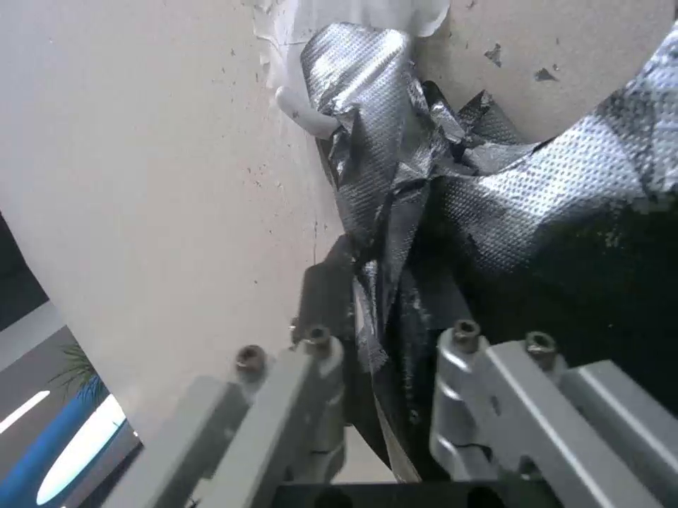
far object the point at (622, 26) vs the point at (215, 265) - The point at (215, 265).
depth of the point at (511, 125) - 11.2 cm.
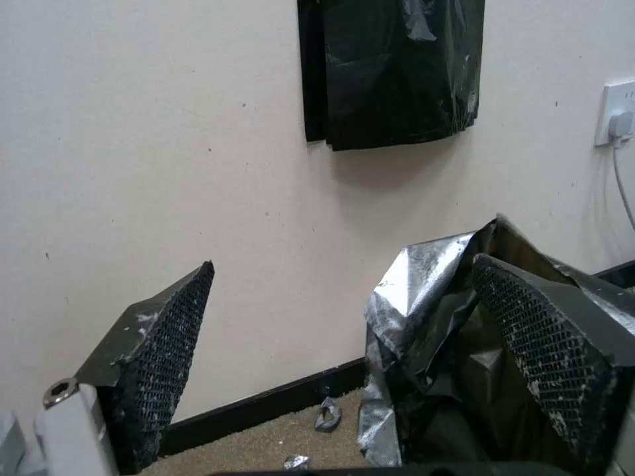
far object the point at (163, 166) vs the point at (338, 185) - The point at (338, 185).
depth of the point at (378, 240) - 61.7 cm.
